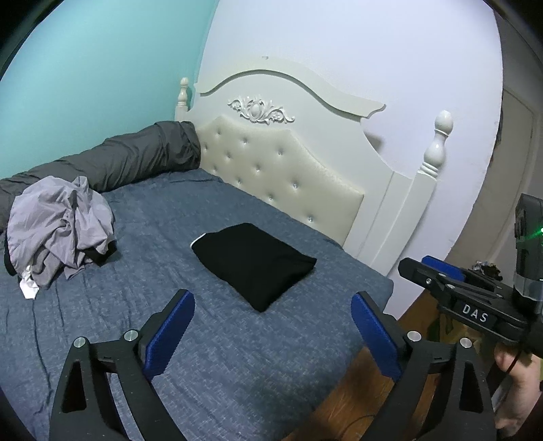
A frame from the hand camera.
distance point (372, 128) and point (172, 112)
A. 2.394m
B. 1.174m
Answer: B
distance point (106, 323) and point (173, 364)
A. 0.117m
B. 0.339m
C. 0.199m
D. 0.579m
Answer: C
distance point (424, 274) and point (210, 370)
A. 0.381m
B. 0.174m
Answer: A
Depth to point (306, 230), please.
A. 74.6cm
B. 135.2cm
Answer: A
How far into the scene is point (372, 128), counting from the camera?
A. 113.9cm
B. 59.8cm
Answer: B
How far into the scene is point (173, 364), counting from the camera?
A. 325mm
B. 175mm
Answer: A
